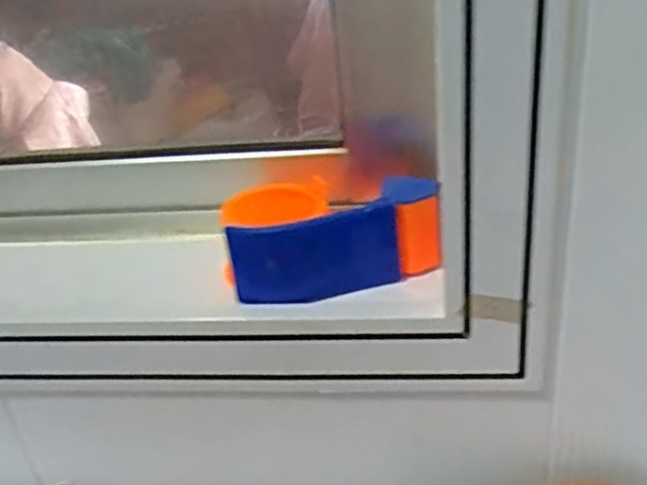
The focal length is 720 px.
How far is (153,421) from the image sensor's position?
552 millimetres

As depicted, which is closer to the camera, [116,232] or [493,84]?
[493,84]

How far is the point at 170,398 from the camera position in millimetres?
529

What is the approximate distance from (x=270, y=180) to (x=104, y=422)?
0.227 meters

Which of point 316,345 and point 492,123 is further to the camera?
point 316,345

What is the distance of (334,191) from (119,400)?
22.5cm

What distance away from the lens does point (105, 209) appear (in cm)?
59.8

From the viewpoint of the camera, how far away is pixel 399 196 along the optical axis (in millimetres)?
471

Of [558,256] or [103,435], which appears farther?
[103,435]

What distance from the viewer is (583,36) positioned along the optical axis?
361mm

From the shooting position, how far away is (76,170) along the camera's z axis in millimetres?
580

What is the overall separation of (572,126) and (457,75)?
0.231ft

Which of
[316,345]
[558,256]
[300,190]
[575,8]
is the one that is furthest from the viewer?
[300,190]

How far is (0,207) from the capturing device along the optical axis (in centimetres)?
60.7

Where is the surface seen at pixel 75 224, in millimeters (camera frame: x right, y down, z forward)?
(-208, -15, 602)

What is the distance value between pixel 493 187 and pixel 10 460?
0.455m

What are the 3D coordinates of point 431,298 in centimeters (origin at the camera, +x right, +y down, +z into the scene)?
(7.5, 3.8, 49.2)

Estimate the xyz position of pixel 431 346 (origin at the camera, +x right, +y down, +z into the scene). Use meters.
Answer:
(0.070, 0.067, 0.463)

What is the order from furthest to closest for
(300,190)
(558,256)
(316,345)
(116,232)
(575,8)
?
1. (116,232)
2. (300,190)
3. (316,345)
4. (558,256)
5. (575,8)

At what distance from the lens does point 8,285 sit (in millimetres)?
537

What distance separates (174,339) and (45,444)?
18.1 centimetres

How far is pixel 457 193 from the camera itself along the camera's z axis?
40.6 cm

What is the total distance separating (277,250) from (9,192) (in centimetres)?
26.9
